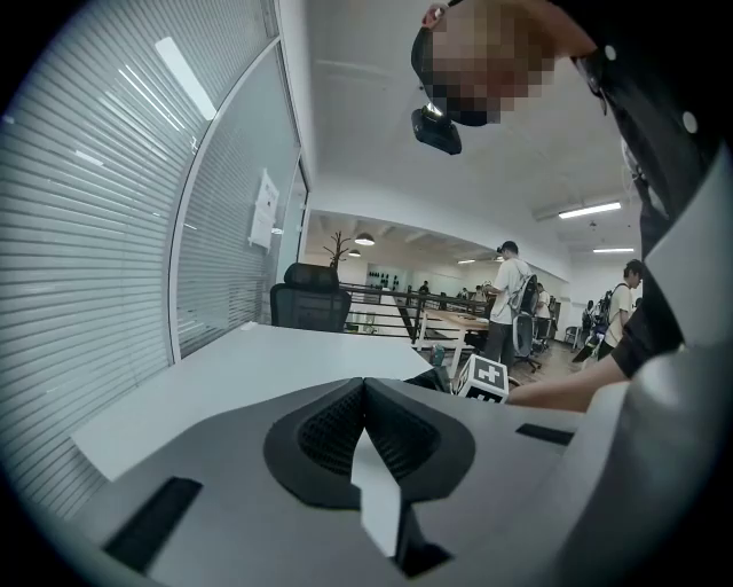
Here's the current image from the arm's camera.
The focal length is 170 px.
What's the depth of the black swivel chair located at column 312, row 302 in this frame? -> 1.01 meters
